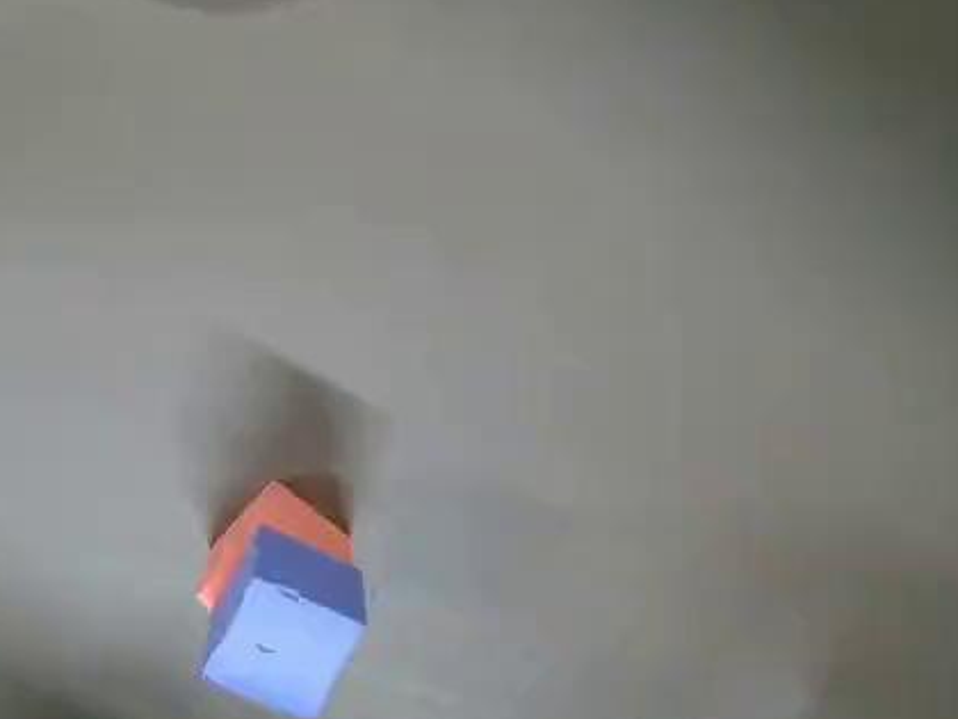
need width of the purple block at [283, 619]
I need it in millimetres.
66
What is the distance between the camera and the orange block at [270, 528]? I need it in millimetres.
458
